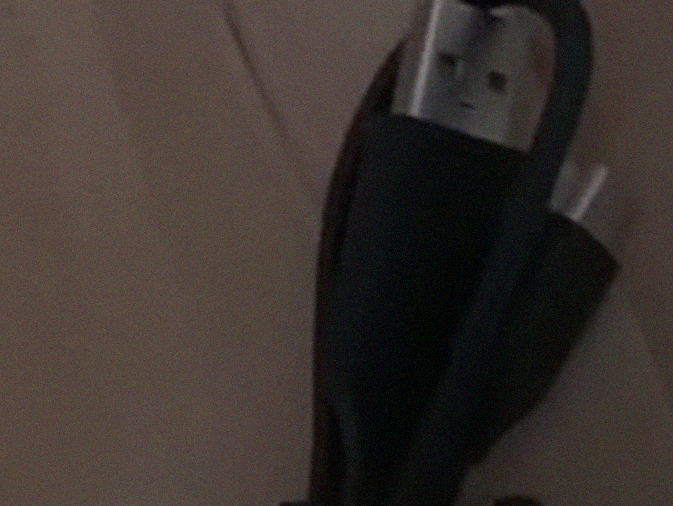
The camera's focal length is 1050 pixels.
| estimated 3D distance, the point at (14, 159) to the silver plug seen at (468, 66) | 2.2 inches. |
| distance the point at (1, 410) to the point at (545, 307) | 2.5 inches. |
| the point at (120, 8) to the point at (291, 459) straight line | 2.2 inches. |
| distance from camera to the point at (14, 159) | 4.9 inches. |
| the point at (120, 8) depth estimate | 4.9 inches. |
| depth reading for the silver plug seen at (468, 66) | 4.2 inches. |
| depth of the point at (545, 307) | 4.0 inches. |
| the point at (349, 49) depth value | 4.6 inches. |
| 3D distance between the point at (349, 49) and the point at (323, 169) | 0.5 inches. |
